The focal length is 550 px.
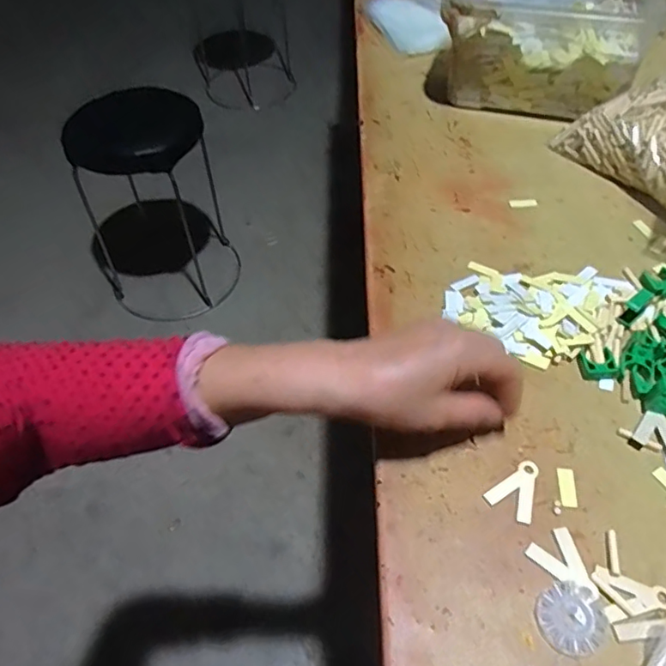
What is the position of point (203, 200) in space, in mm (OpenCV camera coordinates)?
(-340, -348, 1456)

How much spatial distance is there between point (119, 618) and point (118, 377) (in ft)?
2.731

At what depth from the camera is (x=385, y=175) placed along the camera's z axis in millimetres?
598

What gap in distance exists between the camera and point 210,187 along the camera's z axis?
144.3 cm

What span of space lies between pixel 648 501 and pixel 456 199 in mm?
333

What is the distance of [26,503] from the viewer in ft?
3.263

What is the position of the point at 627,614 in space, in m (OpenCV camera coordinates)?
(0.175, 0.167, 0.328)

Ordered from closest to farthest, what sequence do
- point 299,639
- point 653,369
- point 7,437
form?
point 7,437, point 653,369, point 299,639

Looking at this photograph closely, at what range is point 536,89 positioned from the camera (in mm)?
641

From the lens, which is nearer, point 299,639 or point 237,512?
point 299,639

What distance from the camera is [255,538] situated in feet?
3.481

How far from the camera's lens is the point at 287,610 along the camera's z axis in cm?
99.2

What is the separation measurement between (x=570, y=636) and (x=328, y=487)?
80.5cm

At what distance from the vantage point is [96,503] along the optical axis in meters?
1.039

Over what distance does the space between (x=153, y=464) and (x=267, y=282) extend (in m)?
0.638

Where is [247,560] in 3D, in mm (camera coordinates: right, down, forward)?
(-162, 431, 1040)

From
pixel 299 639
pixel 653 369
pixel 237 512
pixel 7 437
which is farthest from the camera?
pixel 237 512

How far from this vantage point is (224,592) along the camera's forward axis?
1012mm

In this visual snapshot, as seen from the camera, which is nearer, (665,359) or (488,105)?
(665,359)

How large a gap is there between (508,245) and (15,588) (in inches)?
38.97

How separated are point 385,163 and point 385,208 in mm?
76

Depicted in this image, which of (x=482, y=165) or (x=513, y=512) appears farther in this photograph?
(x=482, y=165)

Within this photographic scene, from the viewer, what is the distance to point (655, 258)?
0.518 metres
